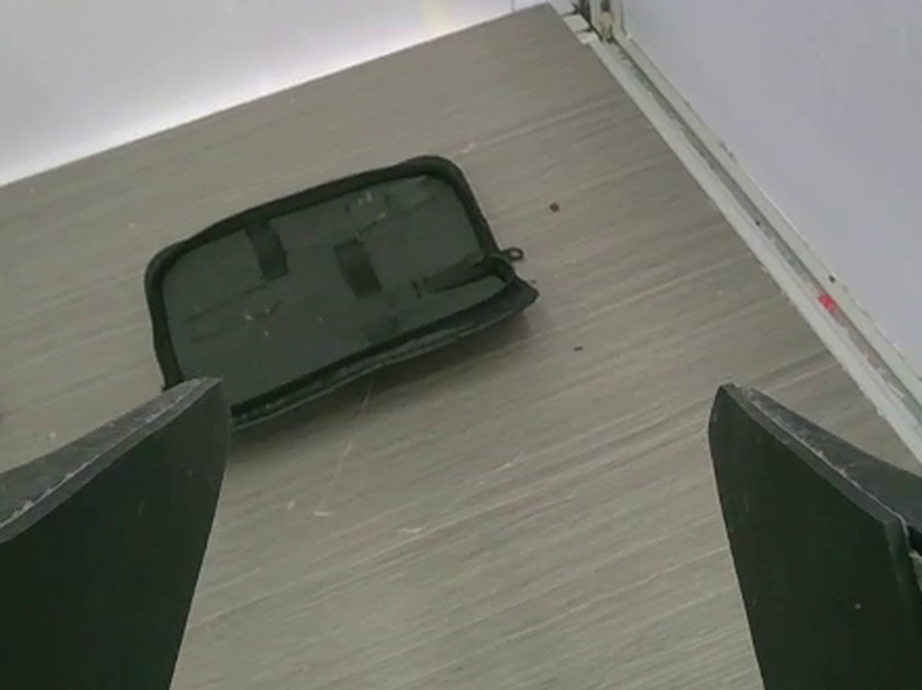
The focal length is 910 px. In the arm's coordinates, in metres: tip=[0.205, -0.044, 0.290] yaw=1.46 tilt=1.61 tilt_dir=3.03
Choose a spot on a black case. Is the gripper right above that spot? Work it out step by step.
Black case: pixel (348, 274)
Spot straight below the gripper: below the image
Gap right in the image ~ -0.126 m
Gap up in the image ~ 0.298 m
Image right, in the arm's axes = (cos(yaw), sin(yaw)) = (cos(1.46), sin(1.46)) = (0.111, 0.994)
Image up, in the arm's axes = (-sin(yaw), cos(yaw)) = (-0.994, 0.111)
Move = gap right * image right + gap up * image up = -0.126 * (0.111, 0.994) + 0.298 * (-0.994, 0.111) = (-0.310, -0.092) m
New position = tip + move = (0.205, -0.044) + (-0.310, -0.092) = (-0.105, -0.136) m
Length of the move = sqrt((-0.310)**2 + (-0.092)**2) = 0.323 m
Lined up (within 0.02 m)? 0.323 >= 0.02, so no
